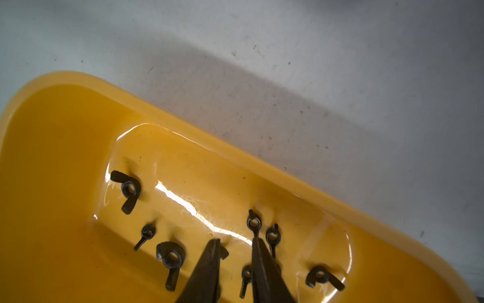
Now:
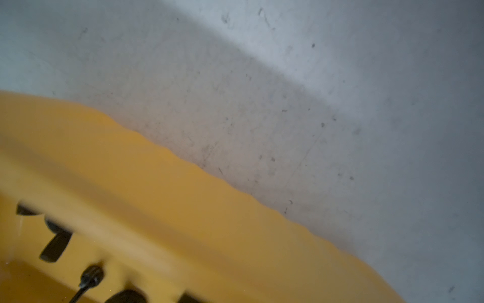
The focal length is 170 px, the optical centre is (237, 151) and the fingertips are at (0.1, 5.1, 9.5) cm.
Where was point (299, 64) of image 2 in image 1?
[281, 75]
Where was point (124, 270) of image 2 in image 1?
[169, 226]
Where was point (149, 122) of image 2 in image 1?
[188, 120]
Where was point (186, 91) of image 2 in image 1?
[211, 98]
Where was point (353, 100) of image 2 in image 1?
[319, 94]
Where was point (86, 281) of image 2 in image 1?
[144, 235]
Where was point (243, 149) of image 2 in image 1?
[250, 132]
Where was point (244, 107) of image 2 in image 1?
[248, 105]
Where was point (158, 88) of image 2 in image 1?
[194, 98]
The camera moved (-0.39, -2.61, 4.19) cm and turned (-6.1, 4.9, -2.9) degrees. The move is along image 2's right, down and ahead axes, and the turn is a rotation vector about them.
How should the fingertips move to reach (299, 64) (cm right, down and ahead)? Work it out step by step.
In image 1: (281, 75)
Lens distortion: small
With the camera's turn undone = (281, 75) rotated by (6.1, -4.9, 2.9) degrees = (272, 56)
Shift in x = 272 - 299 = -27 px
Pixels from centre = 272 - 237 = 35 px
Depth = (focal length * move right - pixels from centre * move ahead) / shift = (170 * (-0.39) - 35 * 4.19) / (-27) = (-66.3 - 146.65) / (-27) = -212.95 / (-27) = 7.9 cm
Right of the camera: about 2.9 cm
Down from the camera: about -3.8 cm
From the fingertips = (right, down, depth) - fingertips = (2.9, -3.8, 7.9) - (0.1, 5.1, 9.5) = (2.8, -8.9, -1.6) cm
If I closed now, would that point be between the fingertips? no
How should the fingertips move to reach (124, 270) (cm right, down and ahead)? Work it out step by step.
In image 1: (169, 226)
Lens distortion: small
With the camera's turn undone = (169, 226) rotated by (6.1, -4.9, 2.9) degrees = (151, 204)
Shift in y = 204 - 270 = -66 px
Pixels from centre = 204 - 151 = 53 px
Depth = (focal length * move down - pixels from centre * move ahead) / shift = (170 * (-2.61) - 53 * 4.19) / (-66) = (-443.7 - 222.07) / (-66) = -665.77 / (-66) = 10.1 cm
Right of the camera: about -6.8 cm
Down from the camera: about 6.6 cm
From the fingertips = (right, down, depth) - fingertips = (-6.8, 6.6, 10.1) - (0.1, 5.1, 9.5) = (-6.9, 1.5, 0.6) cm
If I closed now, would that point be between the fingertips? no
